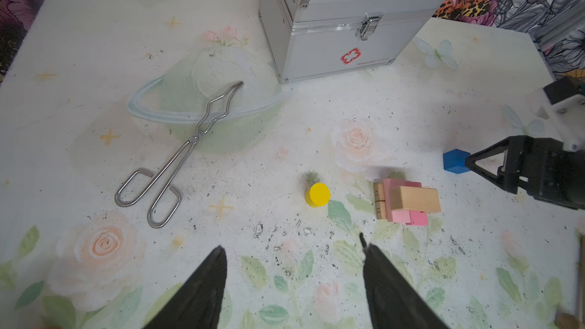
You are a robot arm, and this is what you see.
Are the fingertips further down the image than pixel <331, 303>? no
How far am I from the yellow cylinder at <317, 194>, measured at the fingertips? 22 cm
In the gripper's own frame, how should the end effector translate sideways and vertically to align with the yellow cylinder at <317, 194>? right 3 cm; down 12 cm
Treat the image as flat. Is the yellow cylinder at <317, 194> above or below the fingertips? above
